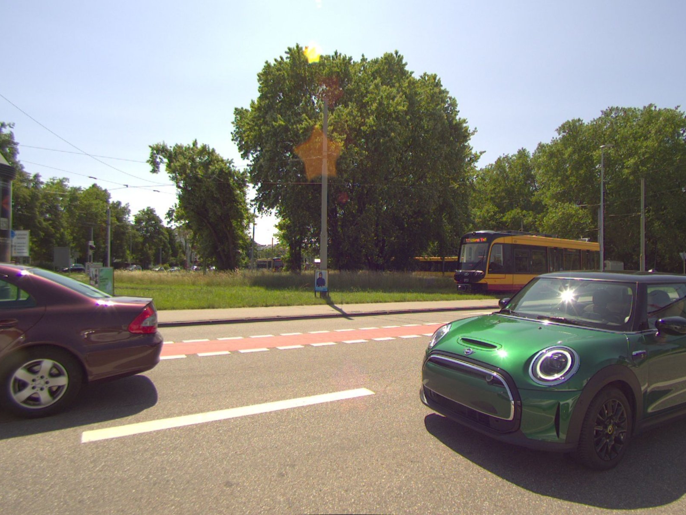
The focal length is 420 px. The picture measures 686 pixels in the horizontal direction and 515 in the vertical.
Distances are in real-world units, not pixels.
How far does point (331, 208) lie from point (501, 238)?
1742cm

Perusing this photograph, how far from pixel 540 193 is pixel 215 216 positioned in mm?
50126

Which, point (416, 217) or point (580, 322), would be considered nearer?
point (580, 322)

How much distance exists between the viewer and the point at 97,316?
435 cm

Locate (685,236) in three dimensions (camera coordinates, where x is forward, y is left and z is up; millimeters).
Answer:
(51185, -42105, 2460)

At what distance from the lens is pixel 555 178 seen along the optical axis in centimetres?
5898

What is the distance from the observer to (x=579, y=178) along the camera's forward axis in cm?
5578

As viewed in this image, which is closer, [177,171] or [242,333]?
[242,333]

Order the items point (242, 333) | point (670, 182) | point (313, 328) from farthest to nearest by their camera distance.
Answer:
point (670, 182), point (313, 328), point (242, 333)

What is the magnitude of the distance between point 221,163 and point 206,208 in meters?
5.87

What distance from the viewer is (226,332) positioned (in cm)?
964

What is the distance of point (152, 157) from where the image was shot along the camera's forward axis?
4029 cm

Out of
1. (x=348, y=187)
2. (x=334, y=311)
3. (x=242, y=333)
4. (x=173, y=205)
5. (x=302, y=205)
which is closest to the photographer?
(x=242, y=333)

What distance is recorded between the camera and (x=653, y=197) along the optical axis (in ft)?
192

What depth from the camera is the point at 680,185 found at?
51657 mm

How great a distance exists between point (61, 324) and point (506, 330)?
4135mm

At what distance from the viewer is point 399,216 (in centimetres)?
3862

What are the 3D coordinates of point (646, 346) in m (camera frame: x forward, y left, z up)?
(3.45, -2.52, -0.71)

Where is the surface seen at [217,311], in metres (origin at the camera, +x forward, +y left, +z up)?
(12.72, 3.76, -1.57)

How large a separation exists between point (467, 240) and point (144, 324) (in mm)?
21512

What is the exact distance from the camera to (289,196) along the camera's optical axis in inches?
1191

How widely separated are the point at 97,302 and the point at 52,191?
298 feet

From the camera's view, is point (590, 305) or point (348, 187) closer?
point (590, 305)
